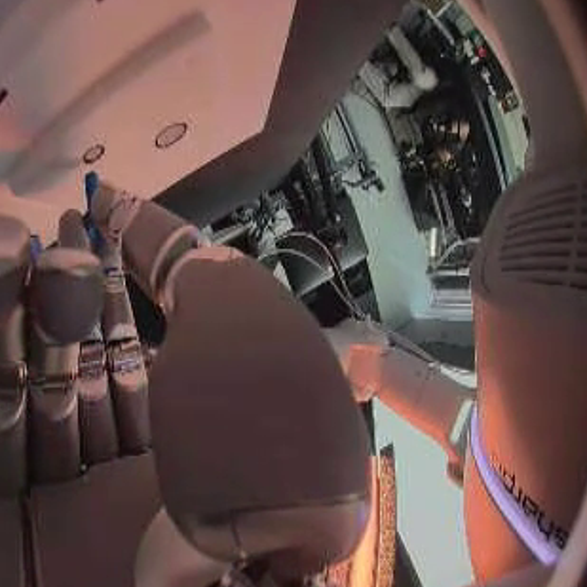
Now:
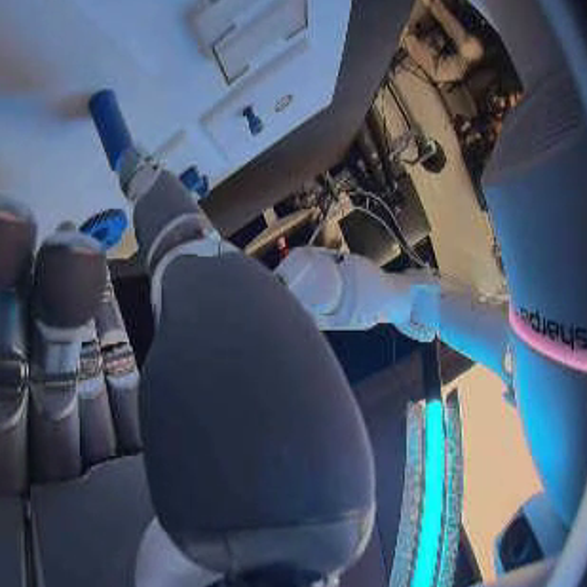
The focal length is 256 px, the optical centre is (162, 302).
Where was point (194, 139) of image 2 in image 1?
[13, 204]
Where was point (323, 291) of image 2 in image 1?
hidden
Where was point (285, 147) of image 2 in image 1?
[198, 181]
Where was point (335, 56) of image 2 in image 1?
[271, 58]
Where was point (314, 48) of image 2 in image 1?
[227, 38]
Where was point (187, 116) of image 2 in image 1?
out of view
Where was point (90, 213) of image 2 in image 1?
out of view
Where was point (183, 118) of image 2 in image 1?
out of view
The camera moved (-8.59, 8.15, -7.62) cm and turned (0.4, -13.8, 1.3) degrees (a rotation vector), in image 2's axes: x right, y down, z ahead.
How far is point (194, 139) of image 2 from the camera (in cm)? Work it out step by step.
Match in image 1: (13, 204)
Lens distortion: too large to triangulate
Estimated depth ≈ 22.5 cm
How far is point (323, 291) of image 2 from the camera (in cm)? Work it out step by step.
Match in image 1: hidden, so can't triangulate
Estimated depth ≈ 34.6 cm
